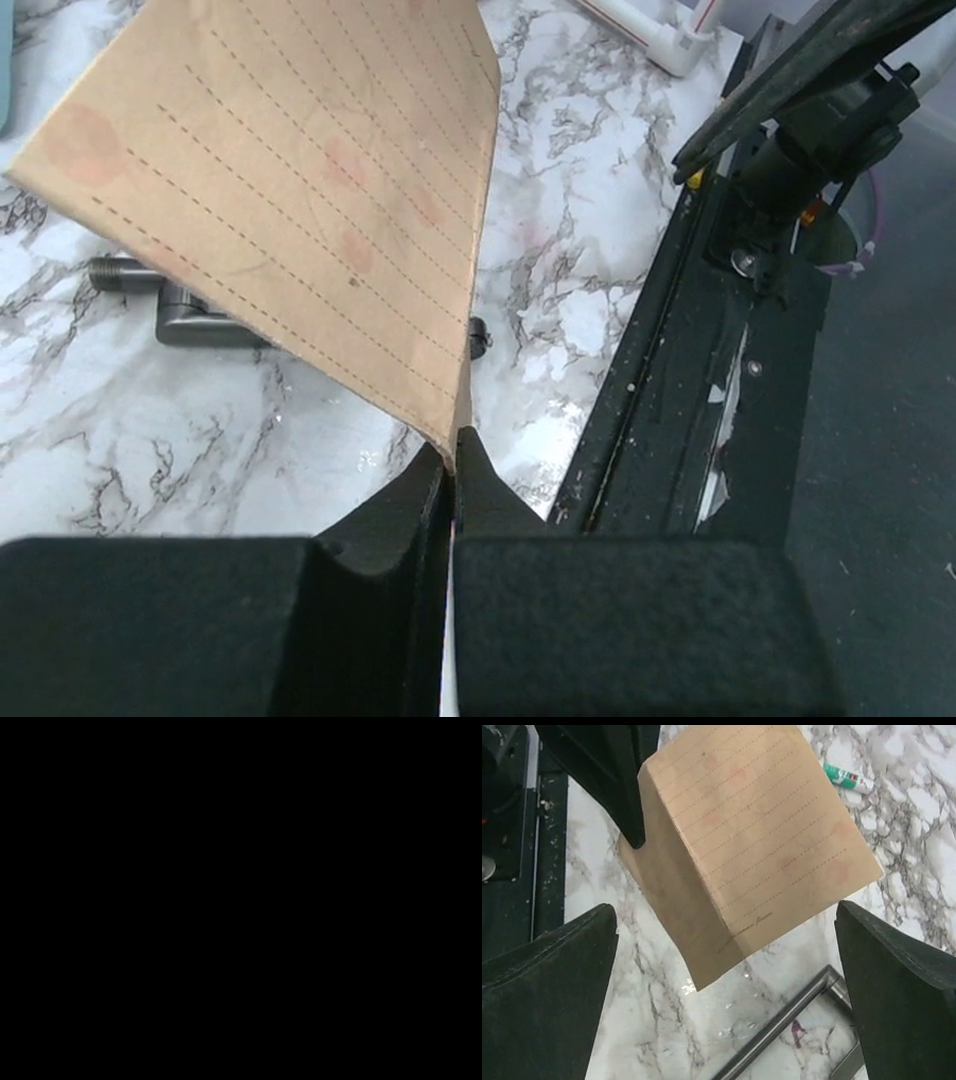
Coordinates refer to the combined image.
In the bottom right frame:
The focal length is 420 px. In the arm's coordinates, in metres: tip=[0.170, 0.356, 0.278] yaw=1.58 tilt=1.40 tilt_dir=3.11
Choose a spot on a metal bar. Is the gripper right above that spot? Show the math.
Metal bar: at (765, 1040)
Where the gripper would land: (709, 948)
Offset right in the picture: about 0.078 m
Offset up in the picture: about -0.015 m
Picture right, in the arm's axes = (cos(yaw), sin(yaw)) = (cos(1.58), sin(1.58)) = (-0.009, 1.000)
Picture up, in the arm's axes = (-sin(yaw), cos(yaw)) = (-1.000, -0.009)
Move = offset right * picture right + offset up * picture up = 0.078 * (-0.009, 1.000) + (-0.015) * (-1.000, -0.009) = (0.014, 0.078) m
Target = tip + move = (0.170, 0.356) + (0.014, 0.078) = (0.184, 0.434) m
Distance to move = sqrt(0.014^2 + 0.078^2) = 0.079 m
Lined up (within 0.02 m)? 0.079 >= 0.02, so no
